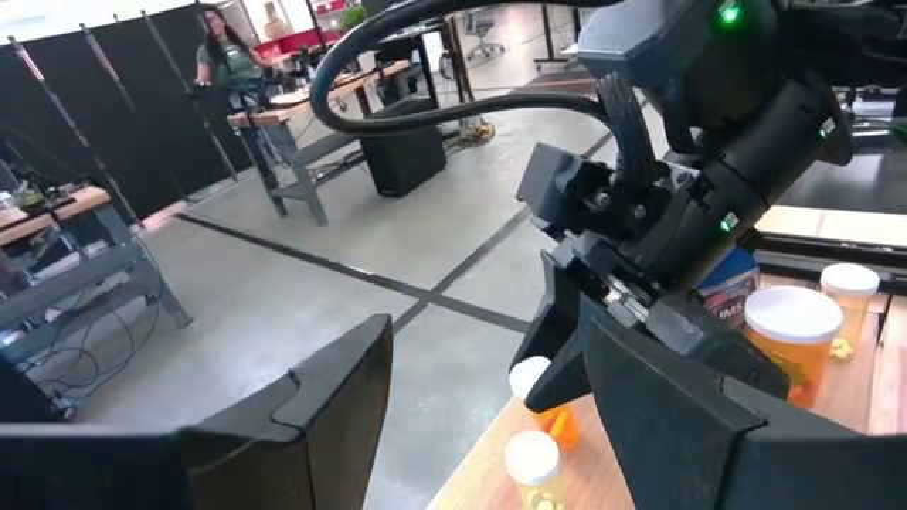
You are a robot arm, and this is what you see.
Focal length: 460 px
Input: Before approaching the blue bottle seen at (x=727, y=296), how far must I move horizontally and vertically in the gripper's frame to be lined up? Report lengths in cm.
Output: right 16.1 cm, down 6.6 cm
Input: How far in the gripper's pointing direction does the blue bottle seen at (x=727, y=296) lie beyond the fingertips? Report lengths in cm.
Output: 16.7 cm
